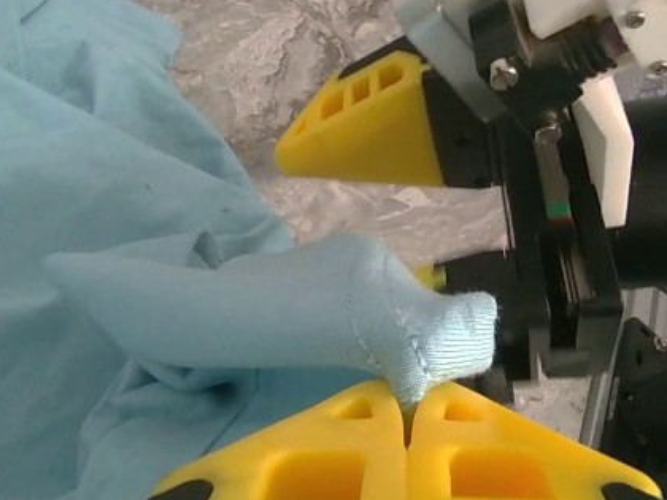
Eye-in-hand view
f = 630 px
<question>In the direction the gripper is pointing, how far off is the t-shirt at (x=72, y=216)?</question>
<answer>199 mm.</answer>
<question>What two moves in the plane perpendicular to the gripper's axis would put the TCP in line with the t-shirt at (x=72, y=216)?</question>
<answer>Left 164 mm / down 74 mm.</answer>
